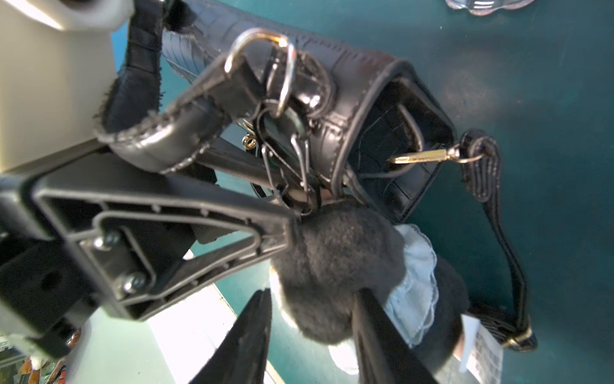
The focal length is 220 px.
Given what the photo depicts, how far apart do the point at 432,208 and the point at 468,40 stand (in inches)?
4.98

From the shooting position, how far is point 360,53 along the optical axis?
84mm

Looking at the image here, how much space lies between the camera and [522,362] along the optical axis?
0.458 ft

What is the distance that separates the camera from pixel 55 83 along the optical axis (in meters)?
0.075

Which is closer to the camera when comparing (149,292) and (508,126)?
(149,292)

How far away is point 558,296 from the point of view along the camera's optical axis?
0.441 feet

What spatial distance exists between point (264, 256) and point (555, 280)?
0.175m

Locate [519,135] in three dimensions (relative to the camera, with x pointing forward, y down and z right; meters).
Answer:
(0.150, -0.036, 0.145)

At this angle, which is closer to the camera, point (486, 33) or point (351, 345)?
point (351, 345)

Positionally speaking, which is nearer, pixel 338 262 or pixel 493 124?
pixel 338 262

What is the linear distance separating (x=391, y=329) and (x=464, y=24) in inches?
8.59

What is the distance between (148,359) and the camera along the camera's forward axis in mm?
345

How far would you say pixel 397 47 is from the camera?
0.654ft

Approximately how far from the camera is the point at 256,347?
0.245 feet

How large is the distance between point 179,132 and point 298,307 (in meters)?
0.079

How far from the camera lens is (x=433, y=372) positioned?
12.7cm

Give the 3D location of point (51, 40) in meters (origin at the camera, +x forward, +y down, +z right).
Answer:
(0.071, -0.047, -0.086)

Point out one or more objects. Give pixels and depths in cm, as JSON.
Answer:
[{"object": "clip", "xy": [302, 157], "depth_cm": 9.0}]
